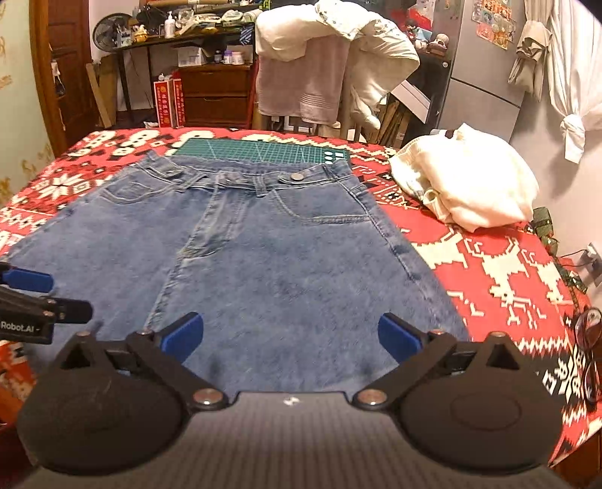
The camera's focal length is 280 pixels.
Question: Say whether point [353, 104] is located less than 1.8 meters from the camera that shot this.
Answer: Yep.

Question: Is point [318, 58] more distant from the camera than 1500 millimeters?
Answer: Nope.

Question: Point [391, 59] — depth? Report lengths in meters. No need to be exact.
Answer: 0.70 meters.

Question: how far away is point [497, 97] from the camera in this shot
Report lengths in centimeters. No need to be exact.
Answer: 105 centimeters.

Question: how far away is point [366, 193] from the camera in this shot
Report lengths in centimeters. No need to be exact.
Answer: 34 centimeters.

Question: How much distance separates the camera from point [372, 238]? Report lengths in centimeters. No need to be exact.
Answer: 29 centimeters.

